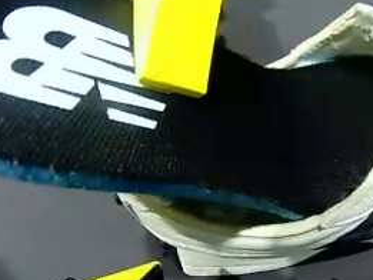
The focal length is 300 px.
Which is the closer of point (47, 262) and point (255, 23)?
point (47, 262)

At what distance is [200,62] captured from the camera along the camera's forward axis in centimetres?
7.9

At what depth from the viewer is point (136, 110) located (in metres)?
0.069

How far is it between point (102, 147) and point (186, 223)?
2.49 inches

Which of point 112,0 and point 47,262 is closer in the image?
point 112,0

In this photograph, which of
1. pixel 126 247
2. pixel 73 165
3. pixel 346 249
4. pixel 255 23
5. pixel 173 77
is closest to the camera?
pixel 73 165

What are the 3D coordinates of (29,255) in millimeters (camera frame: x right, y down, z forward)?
(-148, 95, 232)

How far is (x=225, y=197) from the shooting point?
0.247ft

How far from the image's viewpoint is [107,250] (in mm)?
212

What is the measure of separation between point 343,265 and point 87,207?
194 mm

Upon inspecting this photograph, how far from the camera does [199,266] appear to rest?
0.566 ft

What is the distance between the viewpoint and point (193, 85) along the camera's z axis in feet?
0.256

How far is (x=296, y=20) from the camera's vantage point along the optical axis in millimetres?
271

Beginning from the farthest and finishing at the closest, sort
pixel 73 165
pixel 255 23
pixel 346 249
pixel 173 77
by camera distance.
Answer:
pixel 255 23 → pixel 346 249 → pixel 173 77 → pixel 73 165

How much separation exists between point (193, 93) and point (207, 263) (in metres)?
0.123

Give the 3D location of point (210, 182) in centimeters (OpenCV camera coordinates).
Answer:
(0.6, 1.0, 7.3)

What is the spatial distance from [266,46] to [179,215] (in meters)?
0.202

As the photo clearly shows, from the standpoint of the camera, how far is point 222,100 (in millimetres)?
88

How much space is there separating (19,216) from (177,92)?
0.254m

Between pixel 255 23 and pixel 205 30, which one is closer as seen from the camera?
pixel 205 30

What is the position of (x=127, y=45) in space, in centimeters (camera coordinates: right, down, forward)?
(-1.6, -2.4, 7.5)

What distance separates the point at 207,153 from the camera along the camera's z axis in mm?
77

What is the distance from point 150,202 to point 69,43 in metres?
0.068
